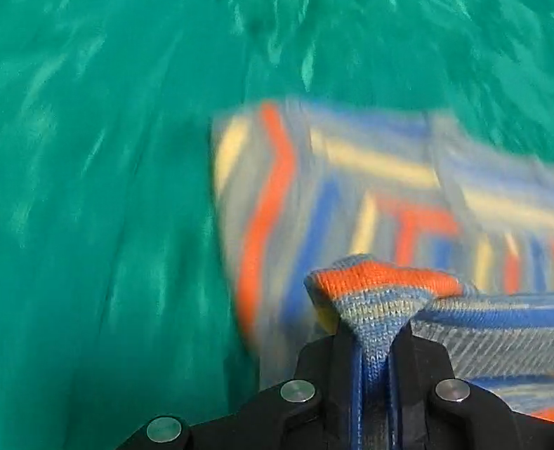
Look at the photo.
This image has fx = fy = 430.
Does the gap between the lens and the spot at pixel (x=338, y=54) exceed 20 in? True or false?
false

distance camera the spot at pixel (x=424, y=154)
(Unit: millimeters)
Around 244 mm.

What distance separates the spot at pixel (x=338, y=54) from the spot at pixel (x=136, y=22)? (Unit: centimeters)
Looks like 12.7 cm.

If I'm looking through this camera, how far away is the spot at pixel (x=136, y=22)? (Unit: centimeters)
It's roughly 20.9 cm from the lens.

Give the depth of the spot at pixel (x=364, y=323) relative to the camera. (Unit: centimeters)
Approximately 9.9 cm.

